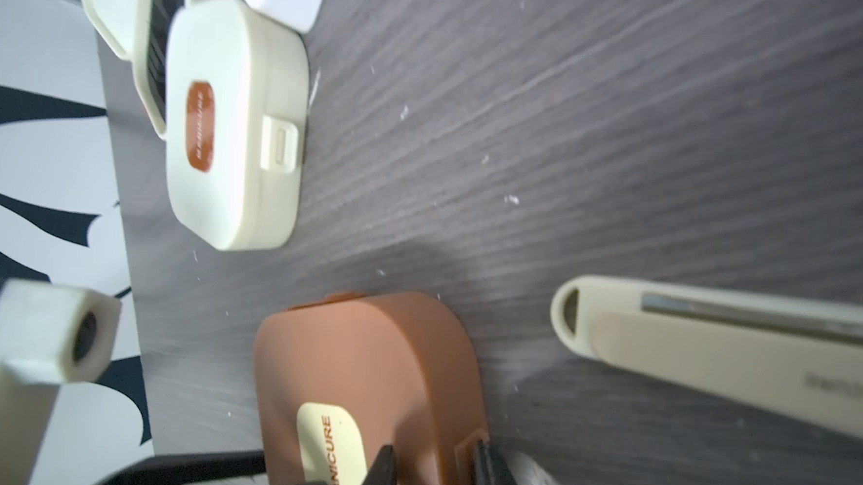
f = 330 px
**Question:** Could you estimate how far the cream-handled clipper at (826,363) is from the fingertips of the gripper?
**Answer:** 83 millimetres

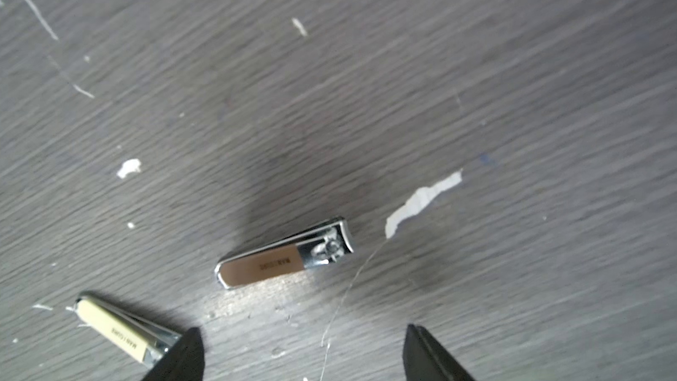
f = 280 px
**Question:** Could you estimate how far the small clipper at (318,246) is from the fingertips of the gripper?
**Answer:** 28 millimetres

